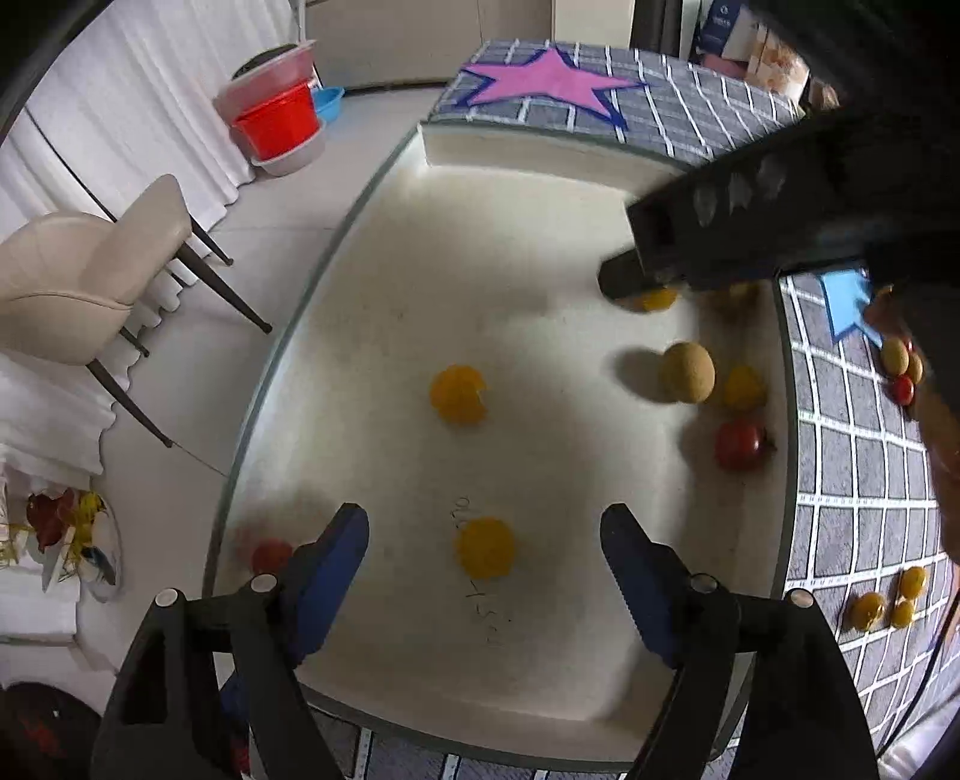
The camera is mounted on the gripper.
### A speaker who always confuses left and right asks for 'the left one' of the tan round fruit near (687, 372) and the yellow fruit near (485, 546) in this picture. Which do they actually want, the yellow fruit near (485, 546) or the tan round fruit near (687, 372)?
the tan round fruit

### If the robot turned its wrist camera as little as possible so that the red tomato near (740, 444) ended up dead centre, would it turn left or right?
right

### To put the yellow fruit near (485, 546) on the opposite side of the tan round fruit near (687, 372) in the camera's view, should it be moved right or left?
right

